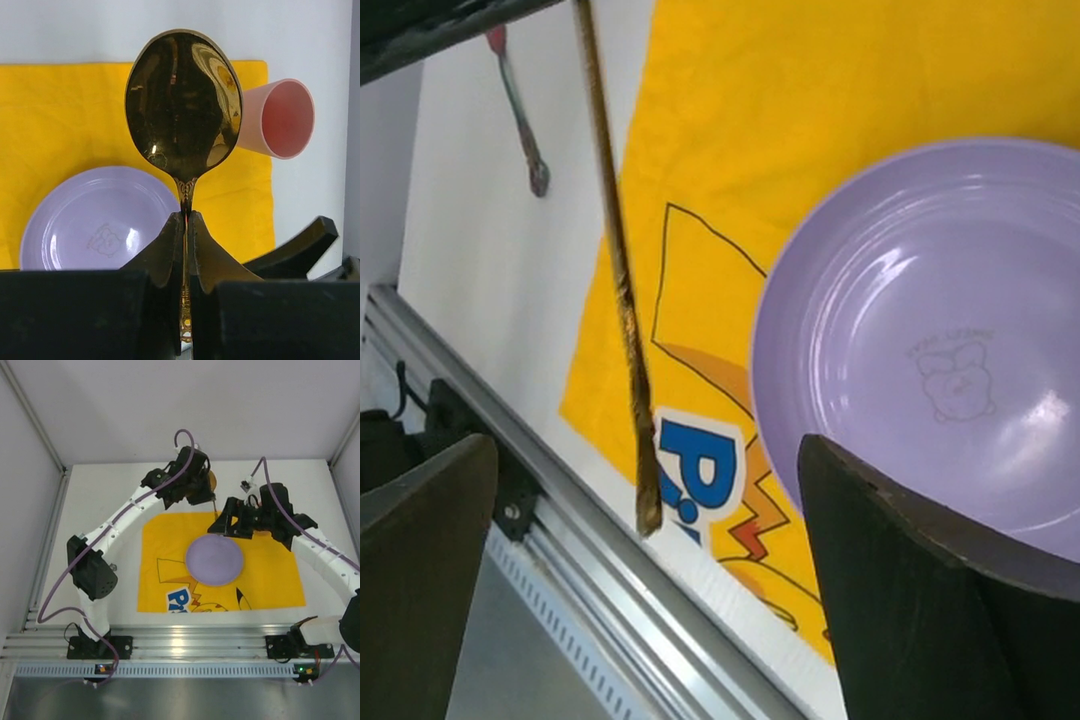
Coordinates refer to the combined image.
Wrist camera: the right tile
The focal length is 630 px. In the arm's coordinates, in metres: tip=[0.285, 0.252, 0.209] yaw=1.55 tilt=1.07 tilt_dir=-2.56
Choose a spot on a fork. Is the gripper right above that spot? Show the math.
Fork: pixel (518, 109)
Spot straight below the gripper: (945, 391)
Gap right in the image ≈ -0.344 m
Gap up in the image ≈ 0.202 m
Image right, in the arm's axes = (cos(yaw), sin(yaw)) = (cos(1.55), sin(1.55)) = (0.021, 1.000)
Image up, in the arm's axes = (-sin(yaw), cos(yaw)) = (-1.000, 0.021)
Move = gap right * image right + gap up * image up = -0.344 * (0.021, 1.000) + 0.202 * (-1.000, 0.021) = (-0.209, -0.340) m
Goal = tip + move = (0.285, 0.252) + (-0.209, -0.340) = (0.076, -0.088) m
Distance to move = sqrt((-0.209)^2 + (-0.340)^2) = 0.399 m
Lined up (within 0.02 m)? 0.399 >= 0.02, so no
